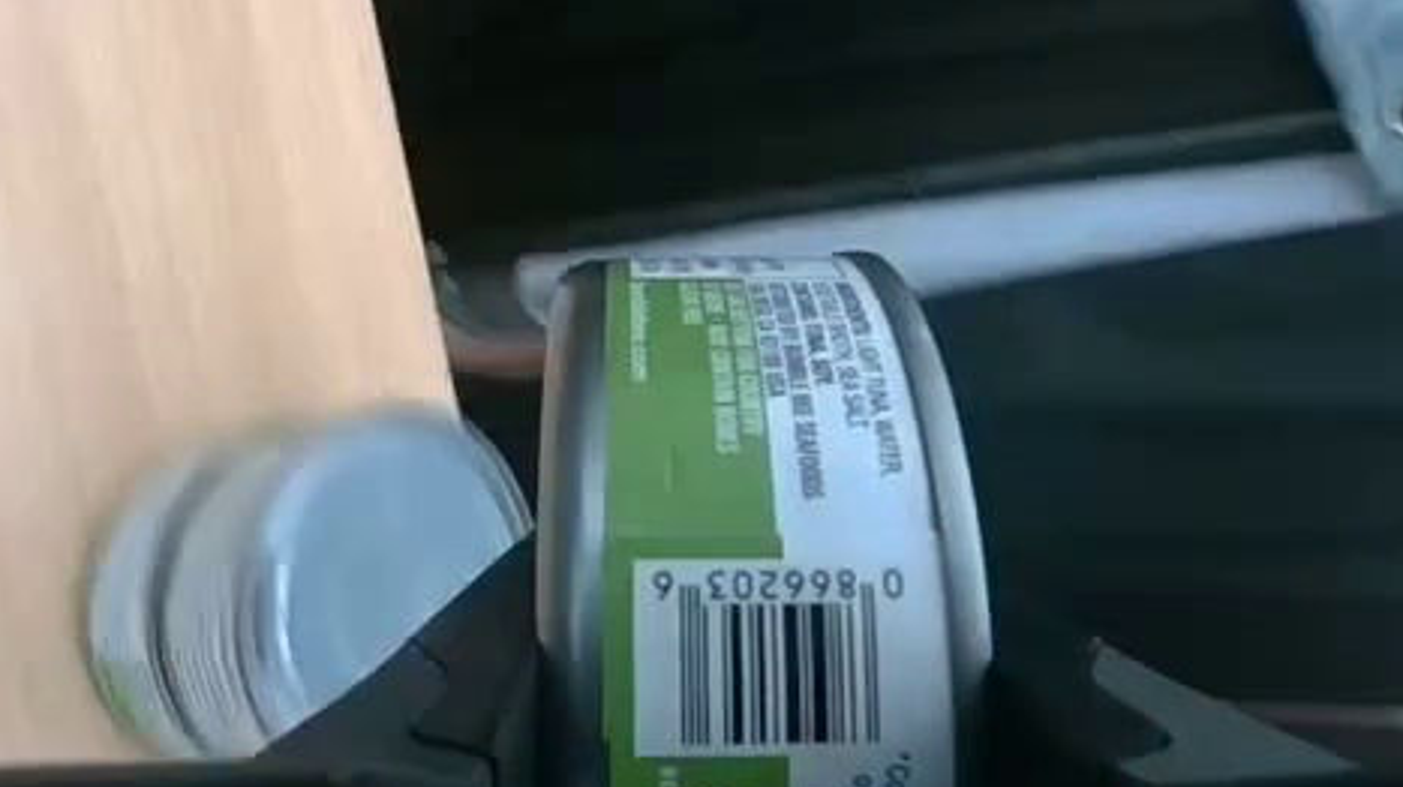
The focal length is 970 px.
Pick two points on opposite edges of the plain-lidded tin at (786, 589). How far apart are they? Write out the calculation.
True size ~ 3.4 cm
Edge pixels: (538, 594), (983, 586)
Size in the image = sqrt((983 - 538)**2 + (594 - 586)**2) = 445 px
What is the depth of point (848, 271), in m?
0.094
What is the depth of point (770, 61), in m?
1.098
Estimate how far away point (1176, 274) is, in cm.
88.8
